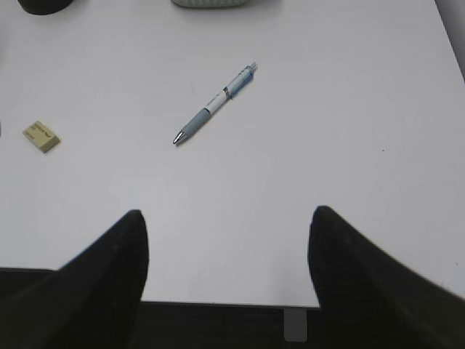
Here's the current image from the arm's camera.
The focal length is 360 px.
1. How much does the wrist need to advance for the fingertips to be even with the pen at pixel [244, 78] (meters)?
about 0.318 meters
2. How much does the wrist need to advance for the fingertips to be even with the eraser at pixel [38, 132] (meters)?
about 0.264 meters
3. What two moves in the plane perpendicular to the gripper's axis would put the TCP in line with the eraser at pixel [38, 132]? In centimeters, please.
left by 19.8 centimeters and down by 5.6 centimeters
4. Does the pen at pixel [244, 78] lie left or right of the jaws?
right
